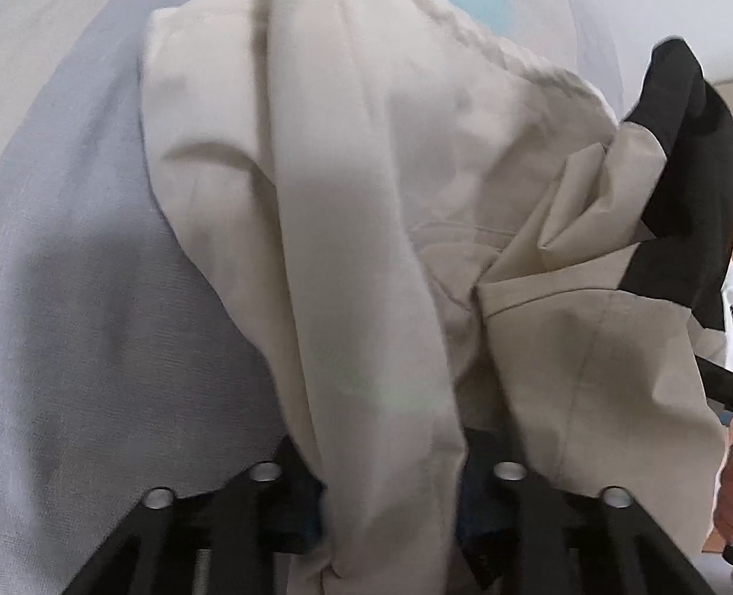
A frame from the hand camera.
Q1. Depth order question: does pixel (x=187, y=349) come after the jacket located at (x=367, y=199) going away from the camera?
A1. Yes.

